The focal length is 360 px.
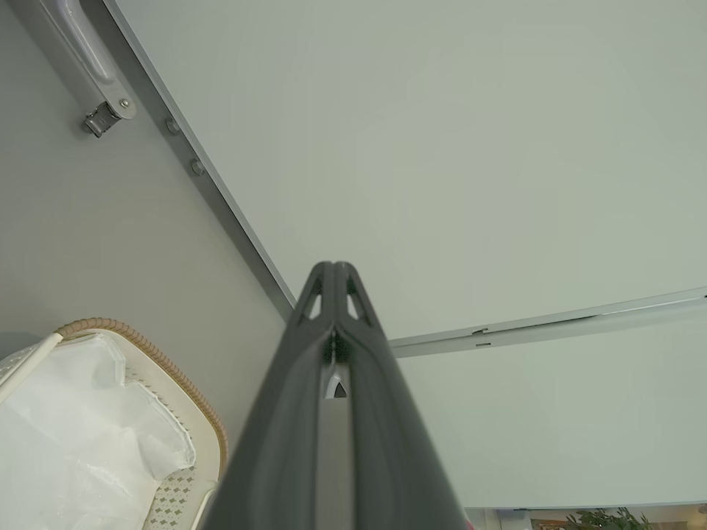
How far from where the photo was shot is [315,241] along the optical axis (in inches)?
30.16

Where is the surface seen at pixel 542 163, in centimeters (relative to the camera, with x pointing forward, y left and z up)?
(61.2, -31.2, 17.0)

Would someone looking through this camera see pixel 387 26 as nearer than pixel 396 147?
Yes

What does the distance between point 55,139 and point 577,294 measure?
0.973 m

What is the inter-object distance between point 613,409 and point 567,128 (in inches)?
31.85

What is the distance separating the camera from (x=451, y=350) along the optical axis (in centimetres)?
93.6

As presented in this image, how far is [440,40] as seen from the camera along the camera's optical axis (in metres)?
0.517

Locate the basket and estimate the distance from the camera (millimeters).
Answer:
[168, 364], 409 millimeters

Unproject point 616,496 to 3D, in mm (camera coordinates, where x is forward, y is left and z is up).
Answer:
(1274, -899, -792)

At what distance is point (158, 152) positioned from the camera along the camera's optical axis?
0.655 metres

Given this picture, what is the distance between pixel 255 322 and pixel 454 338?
48.8 centimetres

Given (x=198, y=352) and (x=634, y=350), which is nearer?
(x=198, y=352)

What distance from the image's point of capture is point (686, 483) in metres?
1.175

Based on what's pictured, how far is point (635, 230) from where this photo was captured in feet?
2.174

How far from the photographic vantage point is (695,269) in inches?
27.38

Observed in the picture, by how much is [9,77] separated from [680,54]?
90.8 cm

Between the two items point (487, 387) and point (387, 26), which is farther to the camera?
point (487, 387)

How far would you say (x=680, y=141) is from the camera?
557 millimetres
